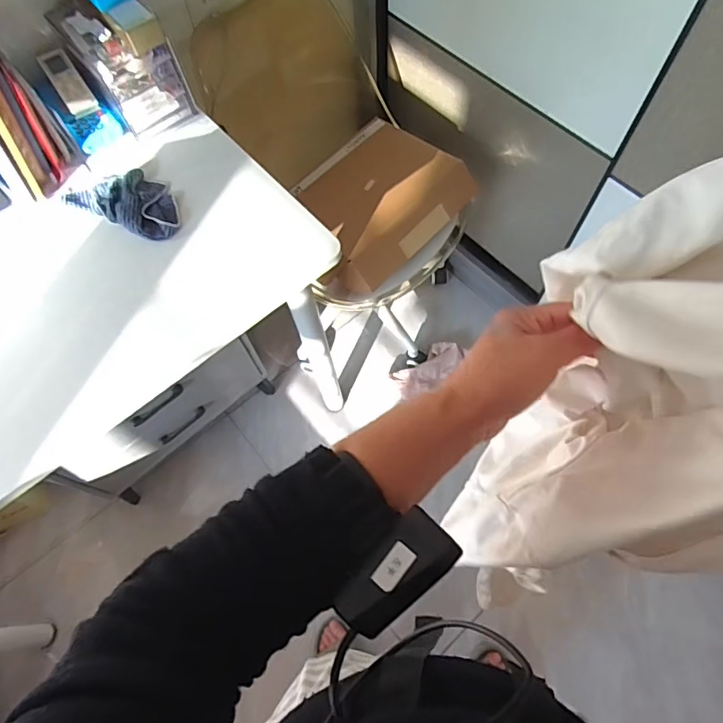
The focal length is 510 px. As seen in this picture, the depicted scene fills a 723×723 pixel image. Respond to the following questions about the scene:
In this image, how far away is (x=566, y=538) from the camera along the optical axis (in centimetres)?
30.4

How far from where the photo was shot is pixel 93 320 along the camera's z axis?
740 mm

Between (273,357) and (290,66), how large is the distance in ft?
2.59

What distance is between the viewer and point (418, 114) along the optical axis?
131.2 centimetres

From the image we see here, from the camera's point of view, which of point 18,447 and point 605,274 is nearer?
point 605,274

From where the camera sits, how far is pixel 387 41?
123.0 centimetres

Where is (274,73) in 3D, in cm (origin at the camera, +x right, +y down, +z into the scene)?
(-18.3, -61.3, 105.0)

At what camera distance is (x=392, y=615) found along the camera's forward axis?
0.27 metres

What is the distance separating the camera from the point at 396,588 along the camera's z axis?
26.4 cm

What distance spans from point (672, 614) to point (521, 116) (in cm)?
121.3

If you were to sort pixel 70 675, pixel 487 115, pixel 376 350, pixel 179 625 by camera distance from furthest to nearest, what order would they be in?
pixel 376 350 > pixel 487 115 > pixel 179 625 > pixel 70 675

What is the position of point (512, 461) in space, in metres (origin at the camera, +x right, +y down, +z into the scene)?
(0.126, 0.082, 0.424)

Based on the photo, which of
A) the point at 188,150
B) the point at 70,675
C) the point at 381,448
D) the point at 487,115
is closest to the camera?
the point at 70,675

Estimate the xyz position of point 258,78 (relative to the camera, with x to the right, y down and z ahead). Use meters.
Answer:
(-0.215, -0.591, 1.033)

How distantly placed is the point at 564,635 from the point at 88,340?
1225mm

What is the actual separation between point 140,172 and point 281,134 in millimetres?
433

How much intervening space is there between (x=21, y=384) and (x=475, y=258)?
3.963 ft

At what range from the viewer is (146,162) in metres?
0.85

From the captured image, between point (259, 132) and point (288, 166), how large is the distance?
124mm

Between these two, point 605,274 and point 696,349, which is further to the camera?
point 605,274

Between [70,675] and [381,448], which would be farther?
[381,448]

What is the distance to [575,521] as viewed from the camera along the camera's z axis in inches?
11.85

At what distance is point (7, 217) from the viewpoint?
797 millimetres
